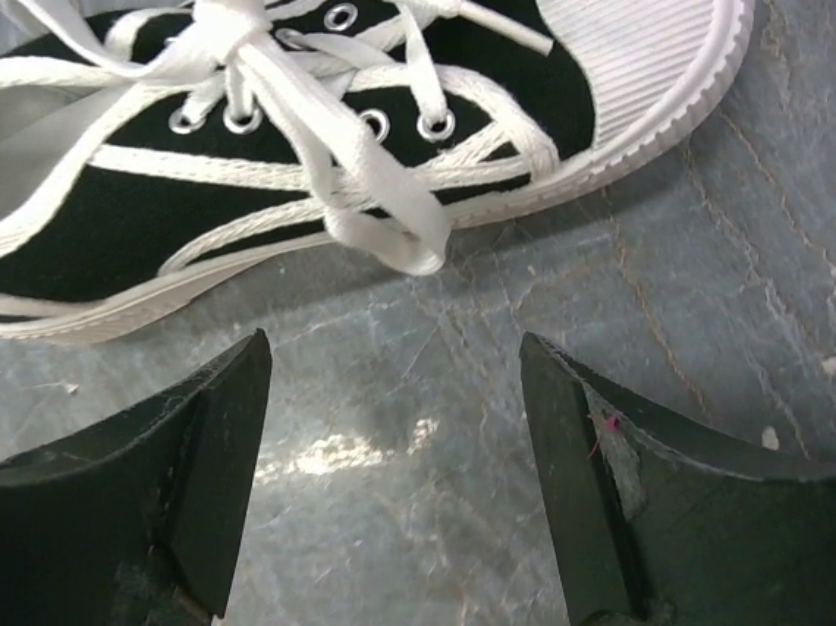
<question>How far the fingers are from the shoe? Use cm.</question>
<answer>about 6.9 centimetres</answer>
